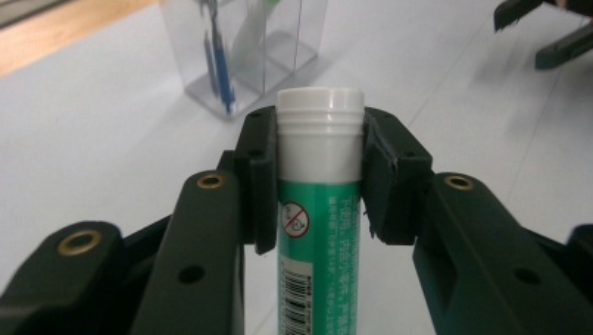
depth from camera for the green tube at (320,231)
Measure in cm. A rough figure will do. Approximately 9 centimeters.
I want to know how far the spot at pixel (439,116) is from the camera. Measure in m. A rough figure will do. About 0.28 meters from the camera.
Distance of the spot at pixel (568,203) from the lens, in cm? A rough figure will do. 24 centimeters, roughly.
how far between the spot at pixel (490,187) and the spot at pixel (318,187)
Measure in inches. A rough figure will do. It's about 8 inches.
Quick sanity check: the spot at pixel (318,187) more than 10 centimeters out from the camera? No.
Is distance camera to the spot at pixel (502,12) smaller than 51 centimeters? Yes.
